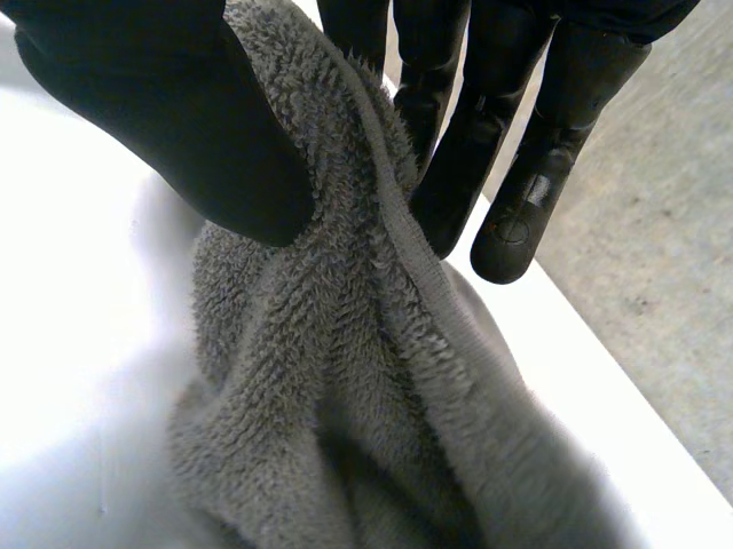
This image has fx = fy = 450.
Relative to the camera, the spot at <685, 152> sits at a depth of 547 millimetres.
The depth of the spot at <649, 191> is 575 millimetres.
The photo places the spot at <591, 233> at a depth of 624 millimetres.
